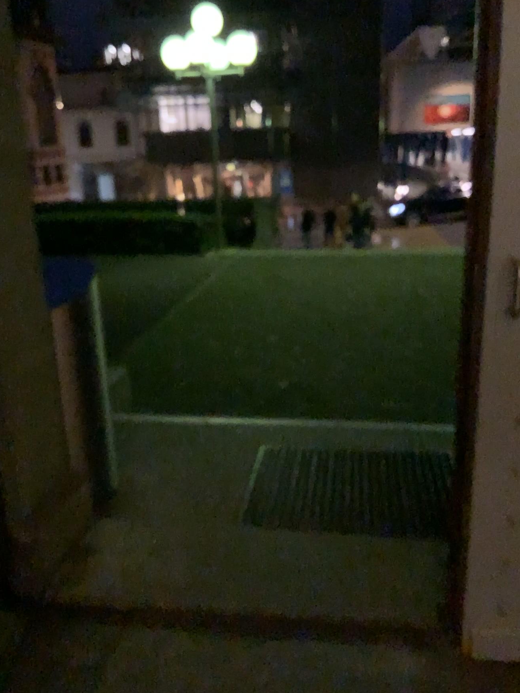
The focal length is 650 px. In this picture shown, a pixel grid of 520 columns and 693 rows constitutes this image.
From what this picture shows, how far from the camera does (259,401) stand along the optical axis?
16.1ft

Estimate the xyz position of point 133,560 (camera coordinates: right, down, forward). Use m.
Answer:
(-0.46, 0.79, 2.41)

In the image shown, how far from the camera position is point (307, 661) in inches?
76.9

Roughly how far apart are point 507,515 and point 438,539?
2.50ft

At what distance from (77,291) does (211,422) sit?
4.93ft

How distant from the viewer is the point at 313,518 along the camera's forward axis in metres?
2.64

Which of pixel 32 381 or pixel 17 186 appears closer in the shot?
pixel 17 186

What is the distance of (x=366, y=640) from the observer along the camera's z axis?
2015 millimetres

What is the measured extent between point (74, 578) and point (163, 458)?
100 cm

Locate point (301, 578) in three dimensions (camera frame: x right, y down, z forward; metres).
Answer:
(0.14, 0.81, 2.29)

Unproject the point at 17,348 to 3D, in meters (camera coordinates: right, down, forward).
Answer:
(-0.81, 0.01, 2.17)

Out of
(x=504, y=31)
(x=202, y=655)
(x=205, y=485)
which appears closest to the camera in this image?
(x=504, y=31)

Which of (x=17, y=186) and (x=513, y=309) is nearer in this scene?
(x=513, y=309)

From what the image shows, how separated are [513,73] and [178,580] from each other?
188 cm

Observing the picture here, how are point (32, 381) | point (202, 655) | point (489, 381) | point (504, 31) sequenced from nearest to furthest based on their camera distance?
point (504, 31)
point (489, 381)
point (202, 655)
point (32, 381)

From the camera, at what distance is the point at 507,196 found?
156 cm

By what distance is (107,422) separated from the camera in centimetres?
293

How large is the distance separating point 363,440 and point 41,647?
6.13 feet

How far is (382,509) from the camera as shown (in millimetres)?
2683

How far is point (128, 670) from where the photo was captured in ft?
6.38

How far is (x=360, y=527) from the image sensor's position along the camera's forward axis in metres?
2.57

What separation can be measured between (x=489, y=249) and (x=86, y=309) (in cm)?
160
